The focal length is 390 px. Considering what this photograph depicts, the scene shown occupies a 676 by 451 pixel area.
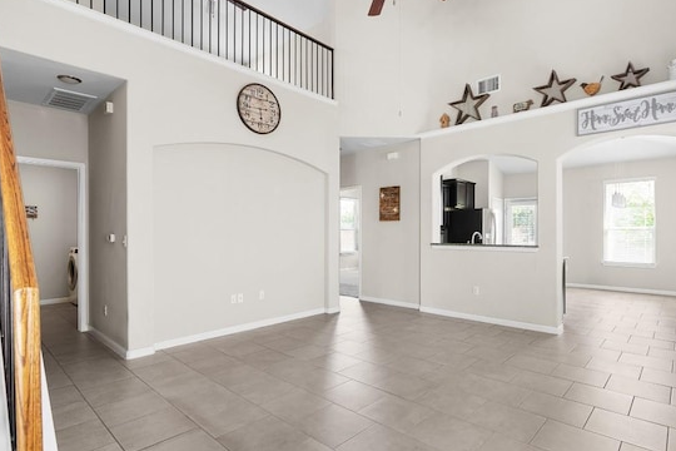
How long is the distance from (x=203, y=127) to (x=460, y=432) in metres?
3.84

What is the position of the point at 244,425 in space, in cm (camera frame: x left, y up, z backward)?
(61, -131, -259)

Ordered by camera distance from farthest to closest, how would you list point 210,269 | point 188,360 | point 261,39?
point 261,39 → point 210,269 → point 188,360

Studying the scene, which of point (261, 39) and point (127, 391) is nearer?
point (127, 391)

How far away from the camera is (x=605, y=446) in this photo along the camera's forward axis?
2.26 m

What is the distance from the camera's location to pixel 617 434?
7.87ft

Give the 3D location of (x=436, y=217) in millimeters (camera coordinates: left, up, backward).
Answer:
(-1556, 127, -6136)

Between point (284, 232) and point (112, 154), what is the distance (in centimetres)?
217

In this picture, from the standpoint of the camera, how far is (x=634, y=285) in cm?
774

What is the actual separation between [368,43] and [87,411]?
586 centimetres

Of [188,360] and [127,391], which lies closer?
[127,391]

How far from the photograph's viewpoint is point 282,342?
441cm

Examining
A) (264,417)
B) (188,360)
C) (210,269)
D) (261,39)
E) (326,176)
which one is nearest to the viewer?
(264,417)

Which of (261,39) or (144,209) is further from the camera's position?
(261,39)

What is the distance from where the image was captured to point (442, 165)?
19.3 feet

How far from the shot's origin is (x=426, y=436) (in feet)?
7.90

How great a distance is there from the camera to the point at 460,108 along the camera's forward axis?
5.85 m

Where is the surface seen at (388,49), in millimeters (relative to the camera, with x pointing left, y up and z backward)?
(-812, 2783, -6229)

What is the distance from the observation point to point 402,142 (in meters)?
6.46

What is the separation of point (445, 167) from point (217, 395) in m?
4.39

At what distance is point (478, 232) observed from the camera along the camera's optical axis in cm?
736

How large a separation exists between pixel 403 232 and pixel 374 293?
123 centimetres

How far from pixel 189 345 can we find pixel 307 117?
10.8 ft
